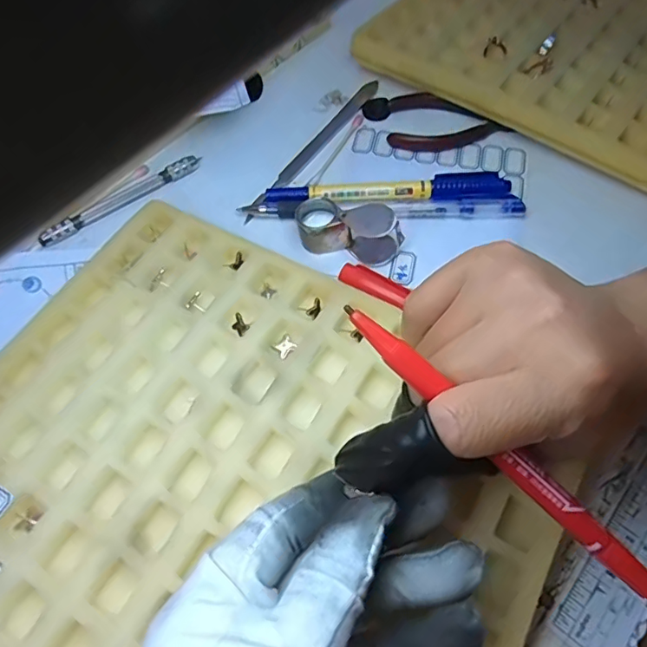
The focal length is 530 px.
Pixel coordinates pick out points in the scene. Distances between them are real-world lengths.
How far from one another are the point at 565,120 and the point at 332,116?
14.8cm

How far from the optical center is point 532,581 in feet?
0.66

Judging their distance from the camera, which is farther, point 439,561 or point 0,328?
point 0,328

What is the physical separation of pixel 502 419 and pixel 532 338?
0.089 feet

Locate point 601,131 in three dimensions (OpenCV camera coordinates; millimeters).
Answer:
(163, -112, 309)

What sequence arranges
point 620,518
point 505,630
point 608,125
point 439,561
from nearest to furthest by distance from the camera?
point 439,561 → point 505,630 → point 620,518 → point 608,125

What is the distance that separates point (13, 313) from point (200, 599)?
0.680ft

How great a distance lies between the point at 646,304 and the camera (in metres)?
0.20

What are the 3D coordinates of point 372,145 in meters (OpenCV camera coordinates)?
(0.032, -0.115, 0.341)

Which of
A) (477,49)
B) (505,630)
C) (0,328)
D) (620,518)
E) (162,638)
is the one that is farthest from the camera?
(477,49)

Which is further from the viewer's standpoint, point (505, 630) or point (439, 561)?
point (505, 630)

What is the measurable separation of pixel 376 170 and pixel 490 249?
0.543 feet

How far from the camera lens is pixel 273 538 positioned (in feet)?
0.54

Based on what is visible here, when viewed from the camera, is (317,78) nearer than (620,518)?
No

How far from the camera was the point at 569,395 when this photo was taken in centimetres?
14.7

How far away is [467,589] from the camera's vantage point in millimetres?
168

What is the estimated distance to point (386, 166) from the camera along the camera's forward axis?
0.34 metres

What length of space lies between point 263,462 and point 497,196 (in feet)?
0.65

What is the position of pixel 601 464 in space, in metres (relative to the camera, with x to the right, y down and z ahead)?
(0.124, 0.063, 0.236)

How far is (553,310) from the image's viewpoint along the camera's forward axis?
158mm

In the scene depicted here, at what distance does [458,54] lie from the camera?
34.7 cm

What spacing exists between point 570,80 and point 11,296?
0.36m

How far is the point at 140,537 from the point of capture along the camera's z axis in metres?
0.22
